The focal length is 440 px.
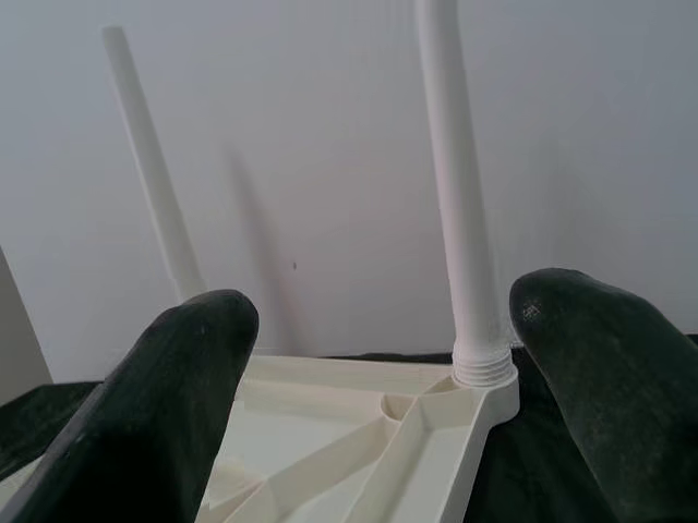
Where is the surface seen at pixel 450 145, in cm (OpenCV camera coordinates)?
(7.2, -7.9, 31.3)

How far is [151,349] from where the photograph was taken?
0.068 m

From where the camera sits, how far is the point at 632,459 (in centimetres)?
6.5

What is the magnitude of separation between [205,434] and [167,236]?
527mm

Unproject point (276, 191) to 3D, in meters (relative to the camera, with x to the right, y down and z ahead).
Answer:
(-0.096, -0.085, 0.575)

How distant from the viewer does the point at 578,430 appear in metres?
0.078

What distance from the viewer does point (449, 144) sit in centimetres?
31.4

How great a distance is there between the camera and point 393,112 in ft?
1.658

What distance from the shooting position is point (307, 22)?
1.675 feet

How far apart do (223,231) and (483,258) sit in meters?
0.391

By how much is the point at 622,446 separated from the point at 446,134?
0.273m

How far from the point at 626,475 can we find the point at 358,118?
0.496m

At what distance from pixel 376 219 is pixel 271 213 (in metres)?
0.144

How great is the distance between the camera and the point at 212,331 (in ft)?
0.259

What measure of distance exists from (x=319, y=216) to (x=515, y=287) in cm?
47.8

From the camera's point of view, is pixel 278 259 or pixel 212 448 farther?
pixel 278 259

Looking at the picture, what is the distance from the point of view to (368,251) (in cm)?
55.9

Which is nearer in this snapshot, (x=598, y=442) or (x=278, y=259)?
(x=598, y=442)

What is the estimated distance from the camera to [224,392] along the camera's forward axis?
0.269ft

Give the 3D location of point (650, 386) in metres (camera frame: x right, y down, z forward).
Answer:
(0.042, 0.018, 0.062)

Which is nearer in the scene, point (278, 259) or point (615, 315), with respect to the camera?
point (615, 315)
